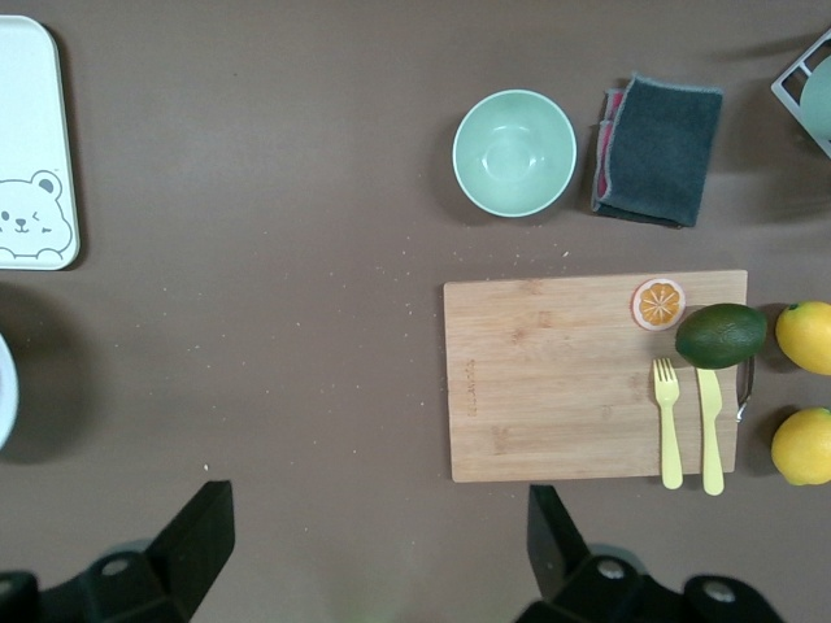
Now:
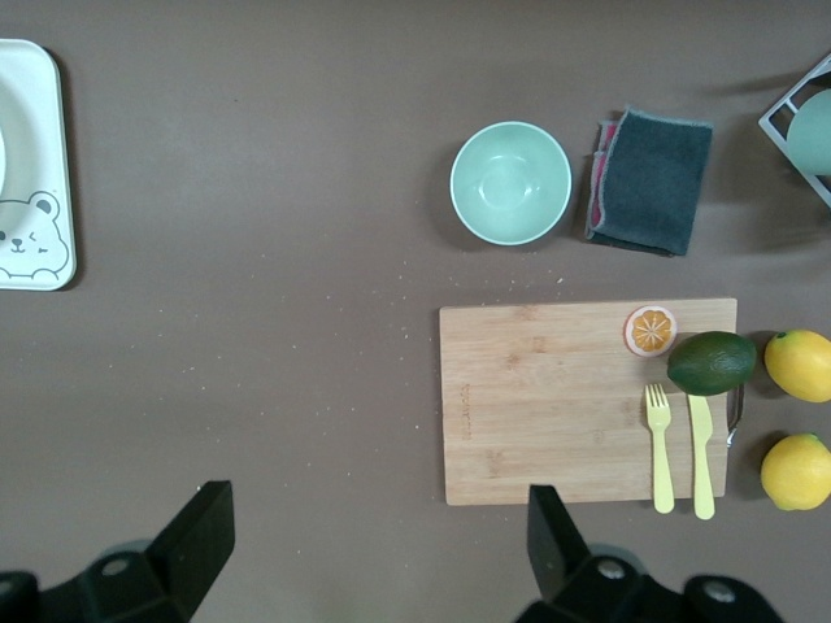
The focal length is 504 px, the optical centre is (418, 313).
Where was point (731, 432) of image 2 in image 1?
[741, 407]
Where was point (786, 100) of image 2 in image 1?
[799, 63]
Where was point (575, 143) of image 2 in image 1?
[581, 112]
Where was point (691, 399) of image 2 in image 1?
[700, 373]
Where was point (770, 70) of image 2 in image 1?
[783, 32]
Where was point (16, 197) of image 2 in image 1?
[18, 177]
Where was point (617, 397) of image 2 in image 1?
[624, 372]
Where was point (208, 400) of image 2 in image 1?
[213, 378]
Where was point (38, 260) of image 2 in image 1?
[42, 240]
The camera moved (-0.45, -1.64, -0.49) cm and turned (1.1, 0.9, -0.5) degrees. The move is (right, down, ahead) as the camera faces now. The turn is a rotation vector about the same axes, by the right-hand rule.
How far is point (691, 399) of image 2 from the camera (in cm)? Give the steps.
In image 1: (700, 373)
Lens distortion: small
Without the rotation = (700, 373) rotated by (-1.1, -0.9, 0.5) degrees = (690, 385)
Shift in y = 385 - 399 = -14 px
Pixels from centre = 385 - 313 = 72 px
Depth = (focal length * move down - pixels from centre * move ahead) / shift = (504 * (-1.64) - 72 * (-0.49)) / (-14) = (-826.56 - (-35.28)) / (-14) = -791.28 / (-14) = 56.5 cm
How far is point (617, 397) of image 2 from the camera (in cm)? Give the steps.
In image 1: (624, 372)
Lens distortion: small
Without the rotation = (624, 372) rotated by (-1.1, -0.9, 0.5) degrees = (615, 383)
Shift in y = 383 - 397 = -14 px
Pixels from centre = 383 - 313 = 70 px
Depth = (focal length * move down - pixels from centre * move ahead) / shift = (504 * (-1.64) - 70 * (-0.49)) / (-14) = (-826.56 - (-34.3)) / (-14) = -792.26 / (-14) = 56.6 cm
